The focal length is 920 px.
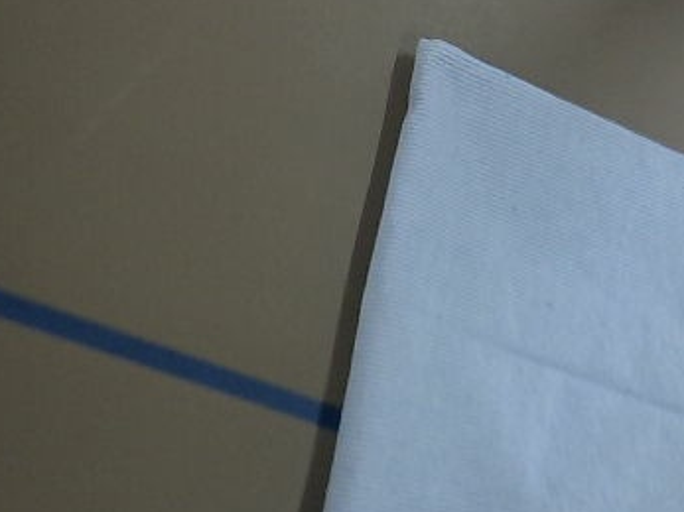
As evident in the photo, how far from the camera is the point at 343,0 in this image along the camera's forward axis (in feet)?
1.40

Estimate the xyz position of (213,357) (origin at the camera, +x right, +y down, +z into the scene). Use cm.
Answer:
(-5.1, 4.0, 36.4)

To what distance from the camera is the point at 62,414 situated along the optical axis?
1.097 feet

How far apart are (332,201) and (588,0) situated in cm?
20.3

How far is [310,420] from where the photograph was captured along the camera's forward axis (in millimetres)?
377

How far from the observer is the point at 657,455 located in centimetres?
44.9

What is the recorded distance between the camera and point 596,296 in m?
0.45

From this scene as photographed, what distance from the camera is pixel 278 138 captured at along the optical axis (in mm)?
396

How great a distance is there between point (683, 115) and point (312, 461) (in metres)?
0.29

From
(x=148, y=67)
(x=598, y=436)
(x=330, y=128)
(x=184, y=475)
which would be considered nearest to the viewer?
(x=184, y=475)

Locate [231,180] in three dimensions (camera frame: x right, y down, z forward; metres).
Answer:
(-0.046, -0.032, 0.382)

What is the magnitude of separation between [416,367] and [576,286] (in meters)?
0.10

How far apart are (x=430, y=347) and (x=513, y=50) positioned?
16.4cm

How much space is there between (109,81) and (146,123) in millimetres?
22

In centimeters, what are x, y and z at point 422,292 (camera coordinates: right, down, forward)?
(3.6, 1.6, 41.0)

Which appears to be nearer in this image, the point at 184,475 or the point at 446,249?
the point at 184,475

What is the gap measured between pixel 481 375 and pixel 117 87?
20.1cm

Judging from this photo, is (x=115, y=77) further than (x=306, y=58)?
No

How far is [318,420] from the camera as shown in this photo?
37.8 centimetres

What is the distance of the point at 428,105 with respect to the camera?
43.3 centimetres

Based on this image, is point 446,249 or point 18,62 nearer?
point 18,62

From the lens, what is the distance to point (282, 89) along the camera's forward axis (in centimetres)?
40.2

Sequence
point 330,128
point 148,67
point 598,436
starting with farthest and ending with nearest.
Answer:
point 598,436, point 330,128, point 148,67
